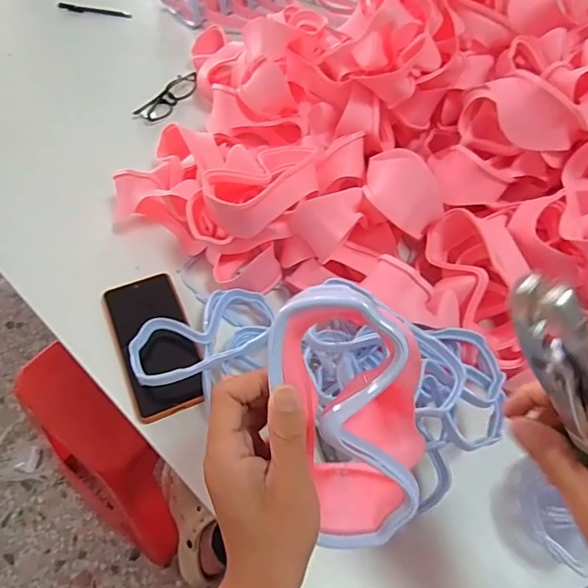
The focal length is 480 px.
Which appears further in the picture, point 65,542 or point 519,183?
point 65,542

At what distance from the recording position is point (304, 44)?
0.618m

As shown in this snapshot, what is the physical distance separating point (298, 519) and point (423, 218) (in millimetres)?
326

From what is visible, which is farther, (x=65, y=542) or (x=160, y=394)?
(x=65, y=542)

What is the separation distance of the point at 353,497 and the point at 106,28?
0.982 metres

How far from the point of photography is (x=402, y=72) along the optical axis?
544 millimetres

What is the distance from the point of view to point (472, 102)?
536 millimetres

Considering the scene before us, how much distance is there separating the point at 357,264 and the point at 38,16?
84.1 centimetres

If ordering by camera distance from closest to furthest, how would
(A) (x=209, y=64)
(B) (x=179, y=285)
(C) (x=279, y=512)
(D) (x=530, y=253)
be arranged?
(C) (x=279, y=512) → (D) (x=530, y=253) → (B) (x=179, y=285) → (A) (x=209, y=64)

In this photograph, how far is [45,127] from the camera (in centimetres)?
78.3

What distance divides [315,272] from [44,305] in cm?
30.6

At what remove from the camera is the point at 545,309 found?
20.2 centimetres

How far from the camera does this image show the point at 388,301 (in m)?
0.437

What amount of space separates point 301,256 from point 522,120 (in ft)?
0.889

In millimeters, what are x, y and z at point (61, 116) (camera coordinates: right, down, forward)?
(-395, -302, 803)

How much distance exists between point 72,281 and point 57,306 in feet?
0.137

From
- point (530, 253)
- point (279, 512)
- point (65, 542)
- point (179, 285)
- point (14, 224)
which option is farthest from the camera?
point (65, 542)

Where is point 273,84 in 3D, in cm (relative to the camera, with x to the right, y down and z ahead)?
(-2.6, -26.3, 59.3)

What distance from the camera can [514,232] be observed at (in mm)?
494

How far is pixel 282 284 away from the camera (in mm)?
563

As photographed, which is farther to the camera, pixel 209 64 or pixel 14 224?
pixel 209 64

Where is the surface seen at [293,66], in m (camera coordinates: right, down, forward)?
(-0.001, -0.310, 0.643)

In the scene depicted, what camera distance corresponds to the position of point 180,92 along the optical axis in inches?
31.14
